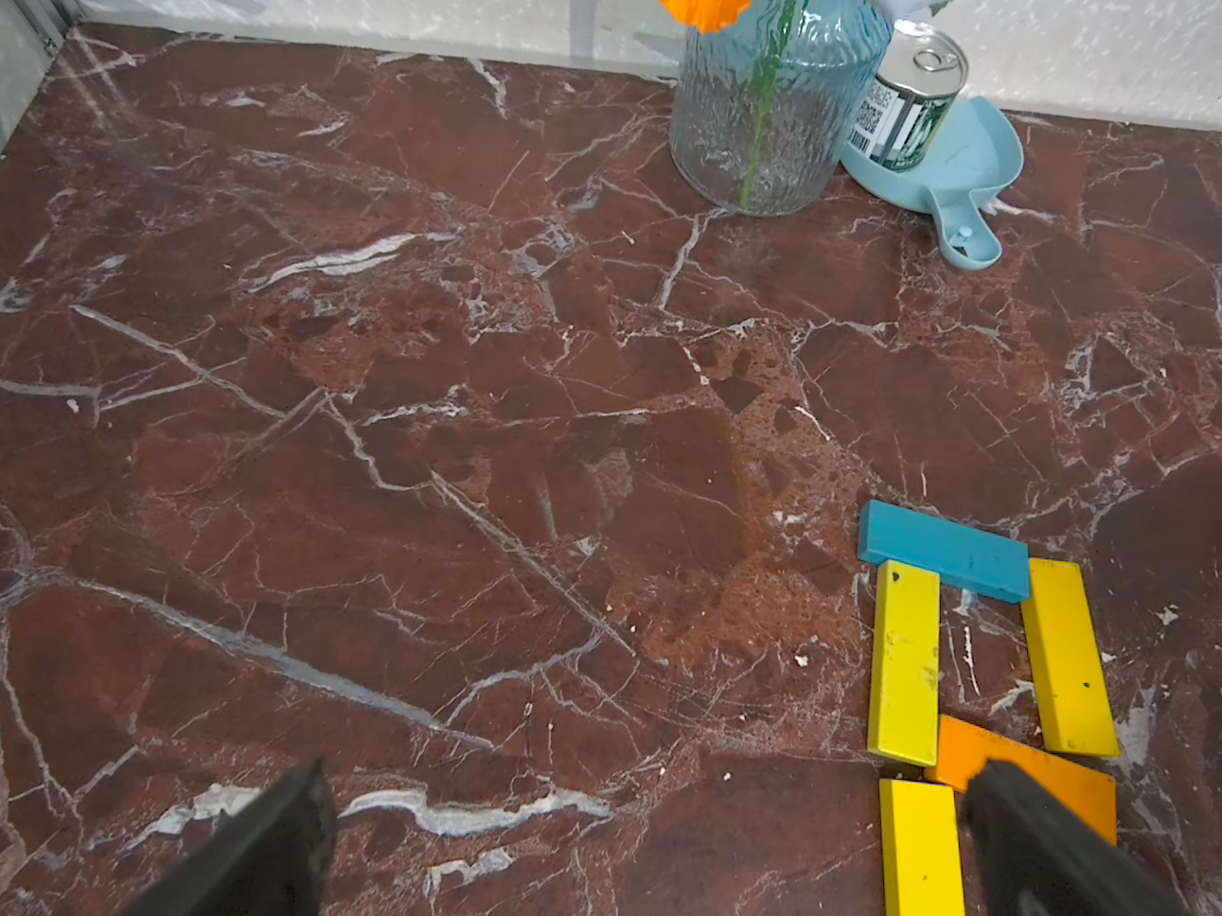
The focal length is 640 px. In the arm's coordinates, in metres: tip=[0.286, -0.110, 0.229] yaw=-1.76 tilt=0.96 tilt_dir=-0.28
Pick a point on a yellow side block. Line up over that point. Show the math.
Yellow side block: pixel (904, 669)
Going straight down, the gripper lands at: (588, 797)
Offset right in the picture ≈ 0.154 m
Offset up in the picture ≈ 0.052 m
Picture right, in the arm's axes = (cos(yaw), sin(yaw)) = (cos(-1.76), sin(-1.76)) = (-0.188, -0.982)
Picture up, in the arm's axes = (-sin(yaw), cos(yaw)) = (0.982, -0.188)
Move = offset right * picture right + offset up * picture up = 0.154 * (-0.188, -0.982) + 0.052 * (0.982, -0.188) = (0.022, -0.161) m
Goal = tip + move = (0.286, -0.110) + (0.022, -0.161) = (0.308, -0.271) m
Length of the move = sqrt(0.022^2 + (-0.161)^2) = 0.162 m
Lined up to begin with (within 0.02 m)? 0.162 >= 0.02, so no
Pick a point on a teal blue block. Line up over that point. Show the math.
Teal blue block: pixel (973, 559)
Going straight down, the gripper lands at: (588, 797)
Offset right in the picture ≈ 0.204 m
Offset up in the picture ≈ 0.106 m
Picture right, in the arm's axes = (cos(yaw), sin(yaw)) = (cos(-1.76), sin(-1.76)) = (-0.188, -0.982)
Picture up, in the arm's axes = (-sin(yaw), cos(yaw)) = (0.982, -0.188)
Move = offset right * picture right + offset up * picture up = 0.204 * (-0.188, -0.982) + 0.106 * (0.982, -0.188) = (0.066, -0.220) m
Goal = tip + move = (0.286, -0.110) + (0.066, -0.220) = (0.352, -0.330) m
Length of the move = sqrt(0.066^2 + (-0.220)^2) = 0.230 m
Lined up to begin with (within 0.02 m)? 0.230 >= 0.02, so no
